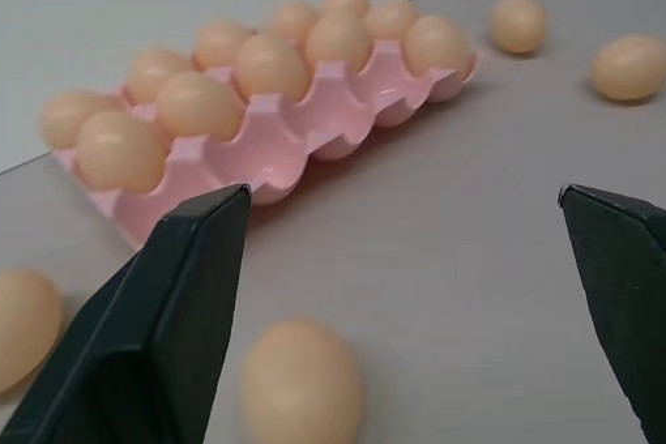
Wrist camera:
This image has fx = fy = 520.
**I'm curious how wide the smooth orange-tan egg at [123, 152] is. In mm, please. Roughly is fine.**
39

